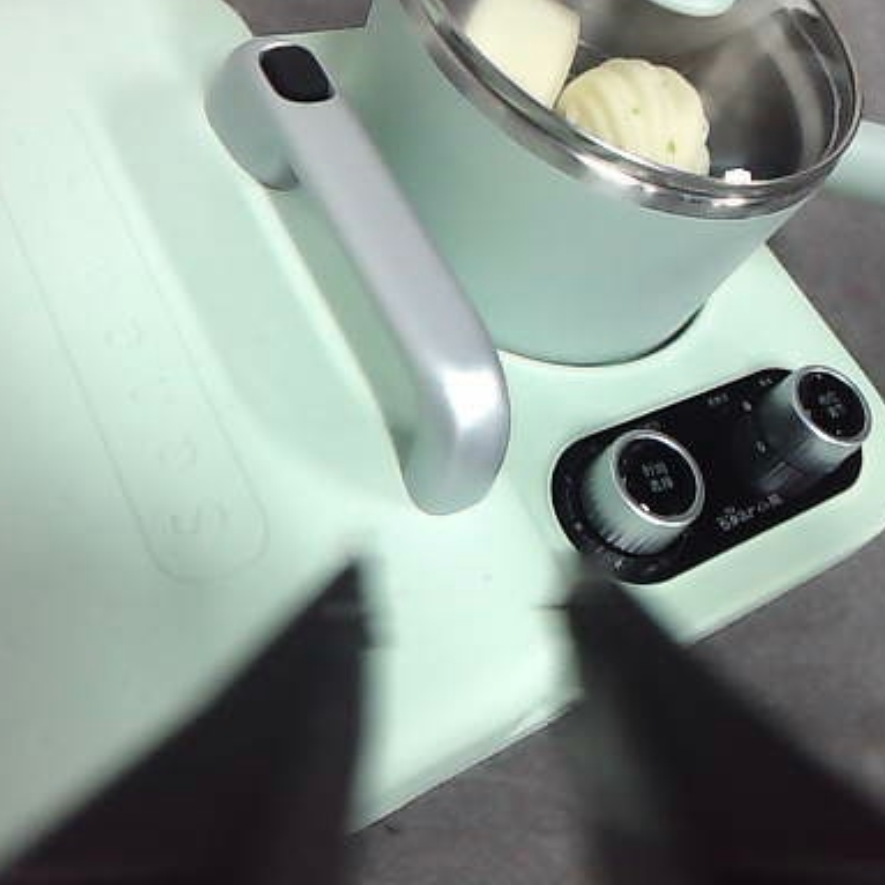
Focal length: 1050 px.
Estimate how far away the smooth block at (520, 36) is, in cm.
34.1
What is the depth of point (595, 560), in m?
0.308
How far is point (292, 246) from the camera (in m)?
0.300
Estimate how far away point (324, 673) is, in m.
0.094
